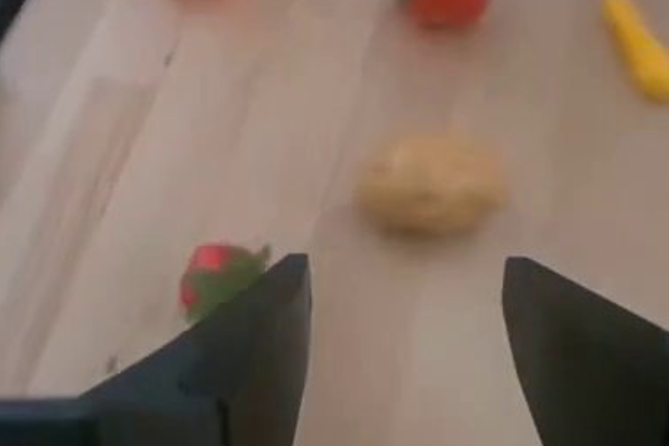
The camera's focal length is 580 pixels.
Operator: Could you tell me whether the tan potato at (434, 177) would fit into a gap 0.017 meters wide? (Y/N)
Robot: N
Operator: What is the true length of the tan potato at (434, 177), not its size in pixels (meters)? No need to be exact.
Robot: I make the tan potato at (434, 177) about 0.06 meters.
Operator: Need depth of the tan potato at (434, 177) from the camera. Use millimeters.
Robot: Roughly 216 millimeters from the viewpoint.
